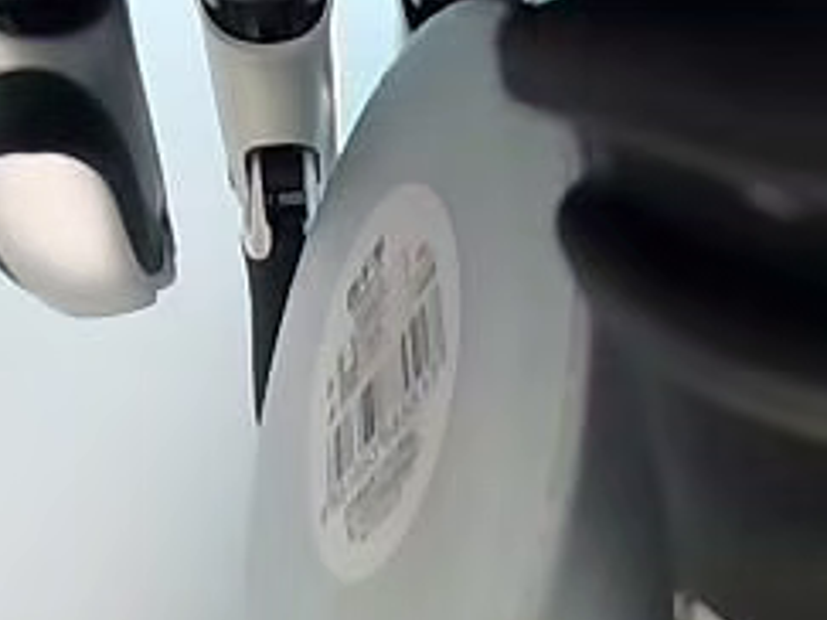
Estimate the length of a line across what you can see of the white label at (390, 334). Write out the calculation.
True size ≈ 4.0 cm
Edges: (350, 581), (416, 184)
Size in pixels = √((416 − 350)² + (581 − 184)²) = 402 px
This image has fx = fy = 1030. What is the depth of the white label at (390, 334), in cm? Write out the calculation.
Distance = focal length × true size / size in pixels = 1030 × 4.0 / 402 = 10.2 cm
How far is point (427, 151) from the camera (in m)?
0.10
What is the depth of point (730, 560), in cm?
6.3
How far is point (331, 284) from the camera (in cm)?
12.0
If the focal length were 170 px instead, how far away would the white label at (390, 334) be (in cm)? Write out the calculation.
Distance = focal length × true size / size in pixels = 170 × 4.0 / 402 = 1.7 cm
